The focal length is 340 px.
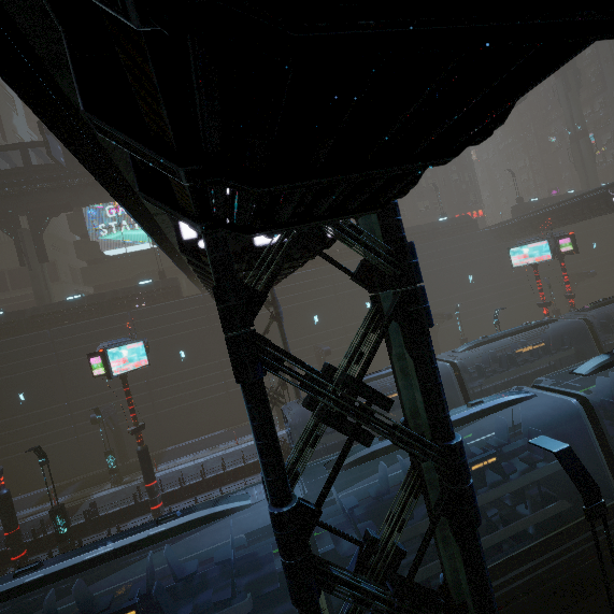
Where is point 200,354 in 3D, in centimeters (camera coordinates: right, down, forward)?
(-932, 413, 3027)

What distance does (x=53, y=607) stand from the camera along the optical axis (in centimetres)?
784

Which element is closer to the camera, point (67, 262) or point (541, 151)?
point (67, 262)

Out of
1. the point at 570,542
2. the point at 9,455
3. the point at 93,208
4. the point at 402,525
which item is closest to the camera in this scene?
the point at 402,525

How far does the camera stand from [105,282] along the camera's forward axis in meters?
39.1

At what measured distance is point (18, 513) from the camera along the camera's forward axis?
23459mm

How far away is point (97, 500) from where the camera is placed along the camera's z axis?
22.3m

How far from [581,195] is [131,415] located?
36.3m

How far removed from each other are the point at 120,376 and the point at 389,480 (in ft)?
46.7

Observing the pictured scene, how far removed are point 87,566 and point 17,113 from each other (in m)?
62.4

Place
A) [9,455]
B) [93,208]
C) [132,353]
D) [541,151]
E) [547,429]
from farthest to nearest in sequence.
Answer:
[541,151] → [93,208] → [9,455] → [132,353] → [547,429]

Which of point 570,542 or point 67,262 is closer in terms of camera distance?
point 570,542

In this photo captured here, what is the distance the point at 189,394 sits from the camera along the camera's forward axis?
2975 centimetres

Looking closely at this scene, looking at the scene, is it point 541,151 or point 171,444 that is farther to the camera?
point 541,151

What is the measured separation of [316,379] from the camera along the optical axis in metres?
4.68

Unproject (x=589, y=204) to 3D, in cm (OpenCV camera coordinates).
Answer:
(2285, -827, 2752)

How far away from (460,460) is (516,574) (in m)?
5.86

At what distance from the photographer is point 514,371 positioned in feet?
54.6

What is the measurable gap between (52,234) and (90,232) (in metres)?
6.97

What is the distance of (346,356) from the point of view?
596 cm

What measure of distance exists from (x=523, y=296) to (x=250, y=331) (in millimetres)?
41665

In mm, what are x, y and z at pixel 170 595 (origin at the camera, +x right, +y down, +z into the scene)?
(-3188, 6727, 8143)

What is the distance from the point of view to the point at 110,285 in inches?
1560
